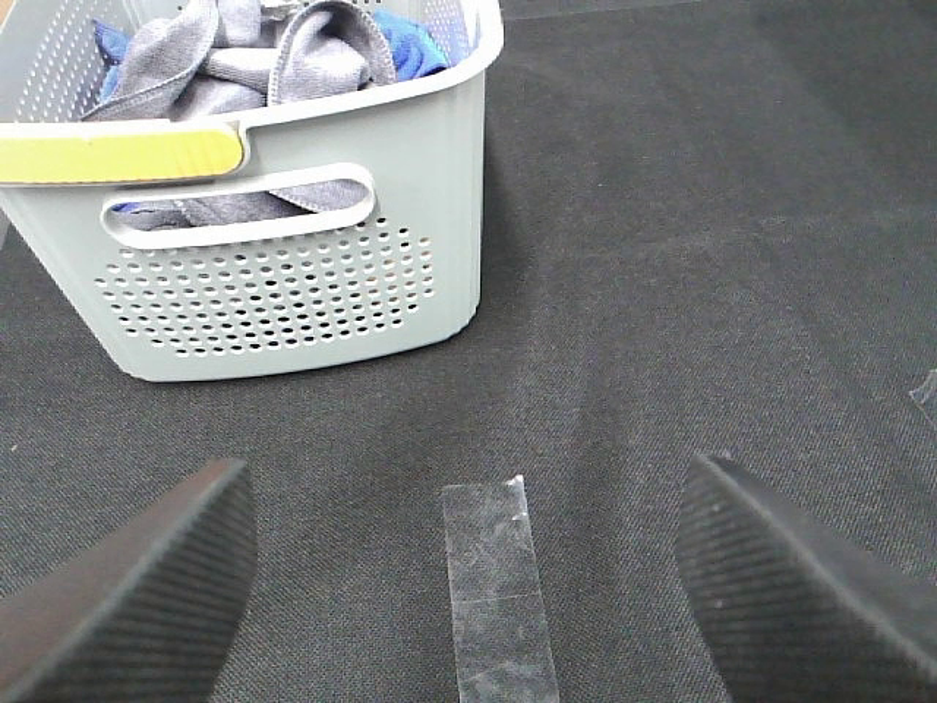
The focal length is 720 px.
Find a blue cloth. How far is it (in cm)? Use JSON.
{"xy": [419, 44], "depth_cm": 54.7}
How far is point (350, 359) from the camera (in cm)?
43.4
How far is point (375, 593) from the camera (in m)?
0.354
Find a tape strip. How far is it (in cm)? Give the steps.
Pixel: (499, 586)
Edges: (451, 602), (539, 588)
Apparent span = √((539 − 451)² + (602 − 588)²) = 89 px
True span ≈ 4.3 cm
Distance from the camera = focal length × true span ÷ apparent span = 720 × 4.3 ÷ 89 = 34.8 cm
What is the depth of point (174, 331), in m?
0.393
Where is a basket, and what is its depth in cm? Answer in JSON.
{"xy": [264, 292], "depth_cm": 37.6}
